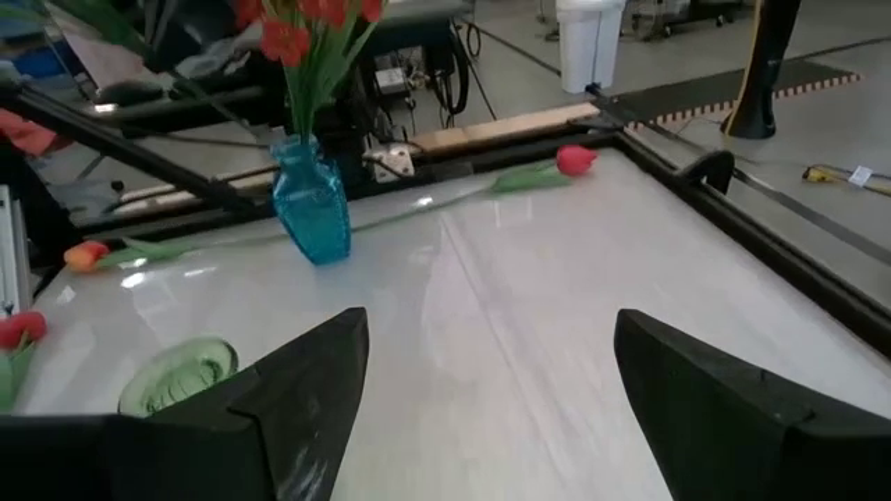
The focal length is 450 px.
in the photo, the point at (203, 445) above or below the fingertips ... below
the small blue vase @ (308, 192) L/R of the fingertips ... left
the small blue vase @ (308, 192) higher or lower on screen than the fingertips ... higher
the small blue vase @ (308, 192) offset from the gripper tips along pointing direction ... 13.1 in
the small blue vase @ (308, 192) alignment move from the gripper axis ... 5.9 in left and 1.6 in down
